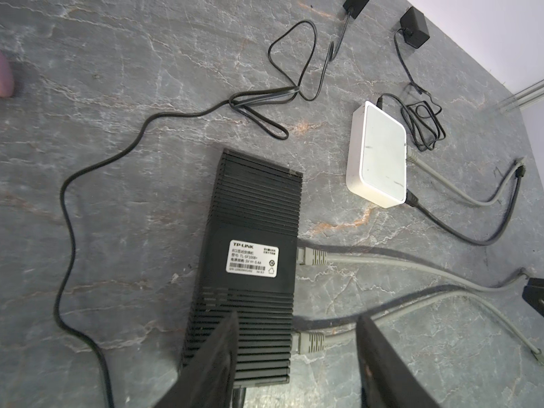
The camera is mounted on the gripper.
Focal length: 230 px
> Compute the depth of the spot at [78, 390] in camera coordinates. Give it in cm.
approx. 13.5 cm
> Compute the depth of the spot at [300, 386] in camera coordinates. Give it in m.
approx. 0.178 m
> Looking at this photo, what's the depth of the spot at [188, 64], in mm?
approx. 205 mm
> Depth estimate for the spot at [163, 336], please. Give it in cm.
approx. 15.4 cm
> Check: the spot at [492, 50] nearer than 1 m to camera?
yes
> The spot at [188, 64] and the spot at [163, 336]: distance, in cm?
approx. 19.8 cm
